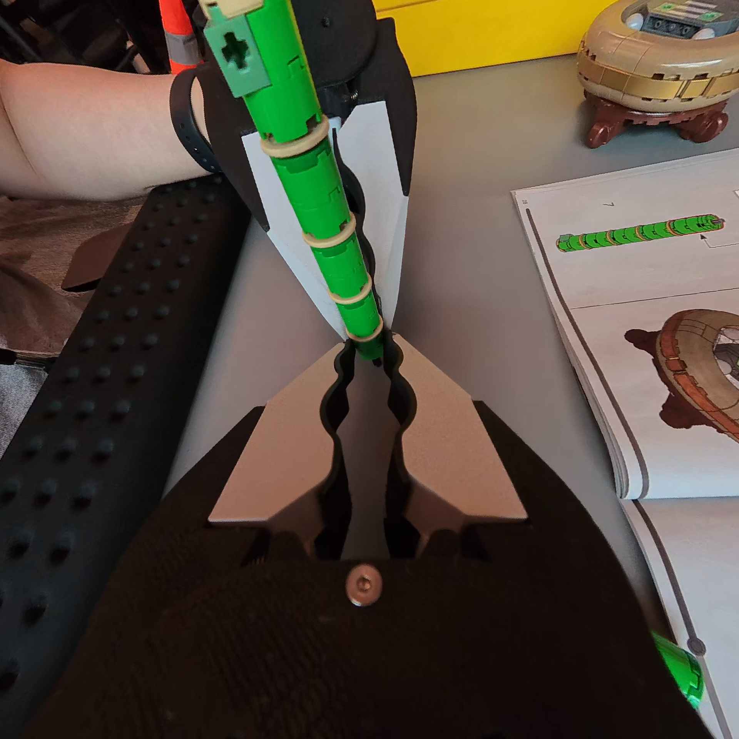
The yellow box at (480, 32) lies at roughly 26.3 centimetres from the camera.
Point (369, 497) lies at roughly 14.6 centimetres from the camera.
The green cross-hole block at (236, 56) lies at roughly 5.7 centimetres from the camera.
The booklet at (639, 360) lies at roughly 14.2 centimetres from the camera.
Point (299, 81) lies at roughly 6.2 centimetres from the camera.
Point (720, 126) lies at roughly 18.7 centimetres from the camera.
